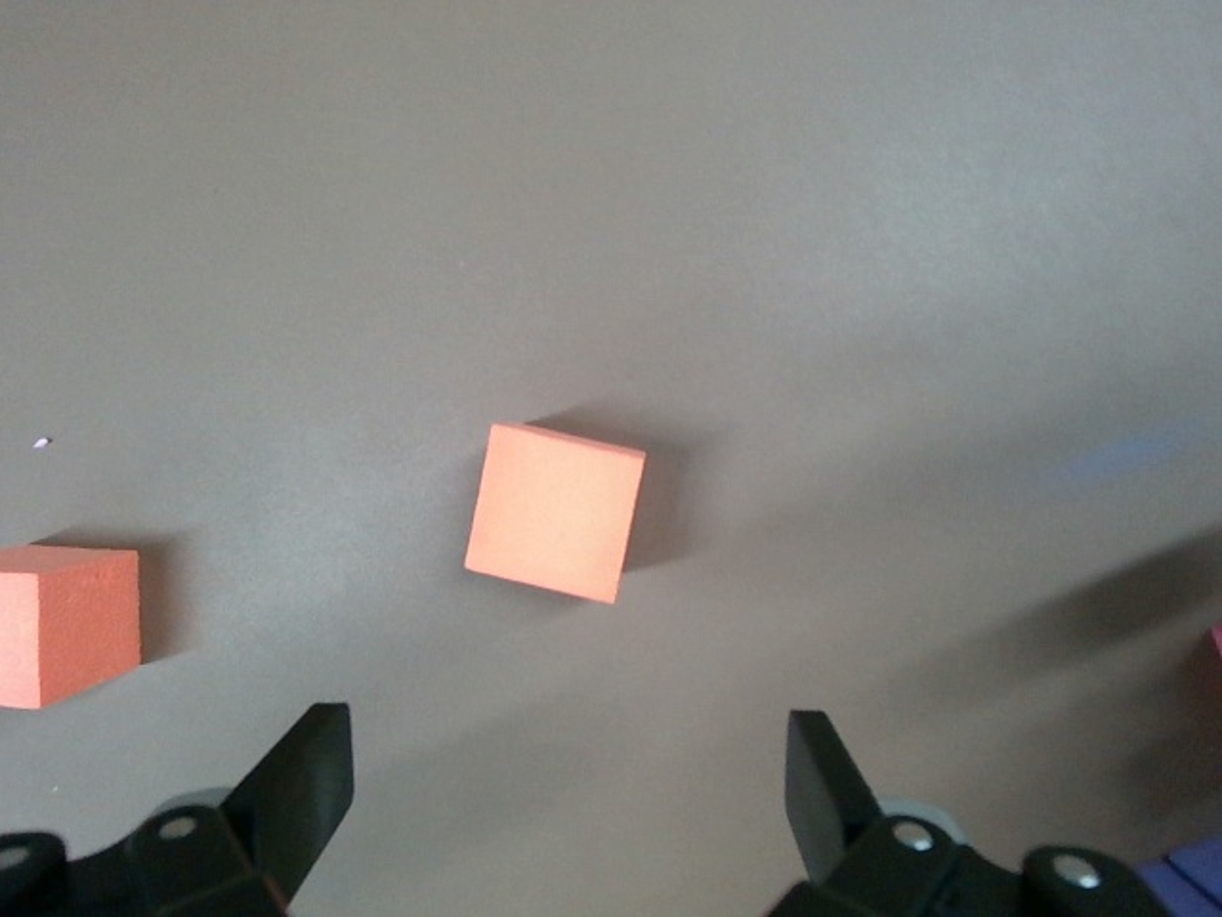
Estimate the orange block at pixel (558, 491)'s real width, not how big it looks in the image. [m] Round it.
0.06m.
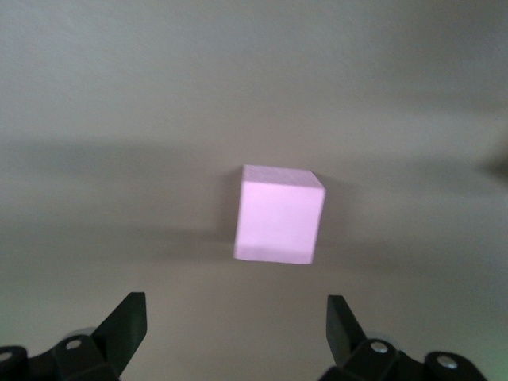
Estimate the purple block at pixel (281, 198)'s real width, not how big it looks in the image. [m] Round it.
0.06m.
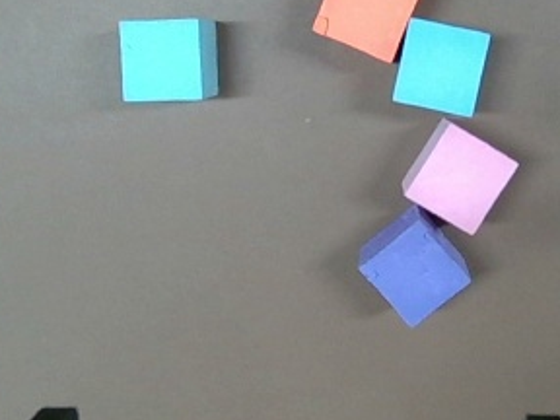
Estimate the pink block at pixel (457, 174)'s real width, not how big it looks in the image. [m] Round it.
0.06m.
